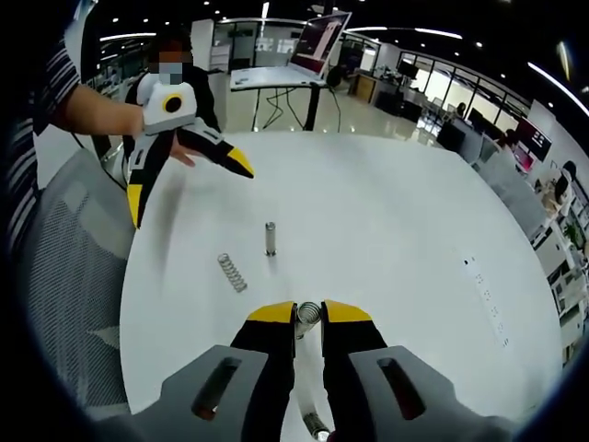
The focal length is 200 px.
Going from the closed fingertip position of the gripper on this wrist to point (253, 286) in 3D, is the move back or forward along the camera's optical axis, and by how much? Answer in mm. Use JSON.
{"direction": "forward", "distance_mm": 94}

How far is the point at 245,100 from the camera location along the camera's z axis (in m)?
2.942

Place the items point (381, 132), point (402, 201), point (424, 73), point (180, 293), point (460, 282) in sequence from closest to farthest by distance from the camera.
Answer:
point (180, 293)
point (460, 282)
point (402, 201)
point (381, 132)
point (424, 73)

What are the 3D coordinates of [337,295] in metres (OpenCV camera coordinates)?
(0.042, 0.094, 0.225)

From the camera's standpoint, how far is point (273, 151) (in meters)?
0.432

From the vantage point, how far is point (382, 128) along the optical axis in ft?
10.166

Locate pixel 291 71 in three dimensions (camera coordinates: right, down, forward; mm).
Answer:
(-40, -510, 535)

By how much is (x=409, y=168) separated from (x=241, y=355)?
574 mm

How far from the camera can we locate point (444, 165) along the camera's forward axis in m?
0.577

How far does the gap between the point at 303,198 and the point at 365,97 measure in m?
5.096

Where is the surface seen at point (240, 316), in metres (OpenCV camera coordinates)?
(-0.070, 0.110, 0.192)

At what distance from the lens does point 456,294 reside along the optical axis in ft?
0.763

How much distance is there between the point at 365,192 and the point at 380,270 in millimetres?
171

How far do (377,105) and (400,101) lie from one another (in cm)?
62.0

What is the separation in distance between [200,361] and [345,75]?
18.260 ft

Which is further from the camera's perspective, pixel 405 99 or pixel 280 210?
pixel 405 99

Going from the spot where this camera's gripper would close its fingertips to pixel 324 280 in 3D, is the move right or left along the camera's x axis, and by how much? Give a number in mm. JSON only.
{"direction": "right", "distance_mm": 23}

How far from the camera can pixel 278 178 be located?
0.365 m

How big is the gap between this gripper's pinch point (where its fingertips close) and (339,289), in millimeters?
116

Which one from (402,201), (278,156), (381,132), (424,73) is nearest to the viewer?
(402,201)

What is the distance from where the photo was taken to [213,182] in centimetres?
33.6

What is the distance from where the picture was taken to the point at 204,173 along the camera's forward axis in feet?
1.151

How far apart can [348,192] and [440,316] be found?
0.273 meters

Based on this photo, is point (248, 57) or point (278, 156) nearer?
point (278, 156)

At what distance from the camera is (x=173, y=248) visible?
0.765 feet

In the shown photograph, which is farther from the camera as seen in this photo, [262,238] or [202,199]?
[202,199]

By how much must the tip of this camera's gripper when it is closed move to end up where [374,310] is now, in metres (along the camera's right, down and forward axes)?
(0.085, 0.054, 0.088)
